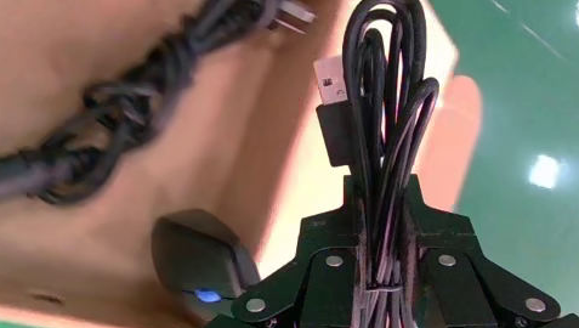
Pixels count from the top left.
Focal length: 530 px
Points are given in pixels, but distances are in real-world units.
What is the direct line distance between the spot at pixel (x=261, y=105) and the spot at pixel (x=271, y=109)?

around 1.2cm

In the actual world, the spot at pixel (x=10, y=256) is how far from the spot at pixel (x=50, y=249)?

around 2.0cm

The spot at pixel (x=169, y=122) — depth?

around 33.9cm

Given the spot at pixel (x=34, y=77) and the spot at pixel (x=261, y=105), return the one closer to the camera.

the spot at pixel (x=34, y=77)

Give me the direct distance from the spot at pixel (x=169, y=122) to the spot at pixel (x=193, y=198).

around 5.4cm

